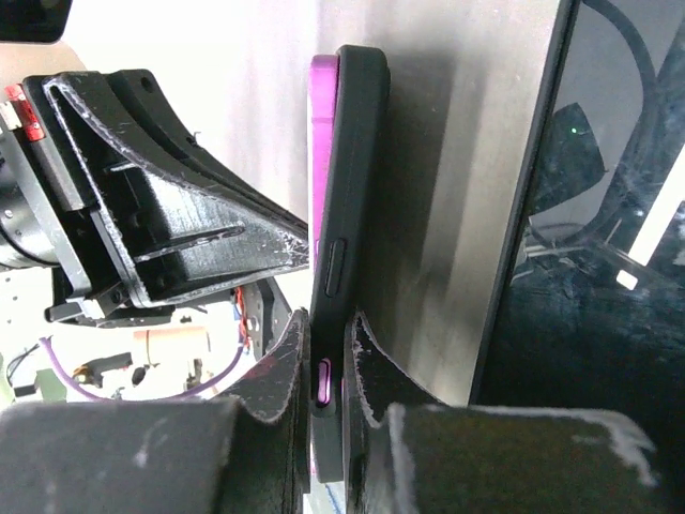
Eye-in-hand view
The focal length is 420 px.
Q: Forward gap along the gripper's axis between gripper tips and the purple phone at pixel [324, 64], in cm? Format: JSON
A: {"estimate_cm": 2.3}
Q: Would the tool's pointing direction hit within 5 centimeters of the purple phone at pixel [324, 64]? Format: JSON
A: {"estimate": false}
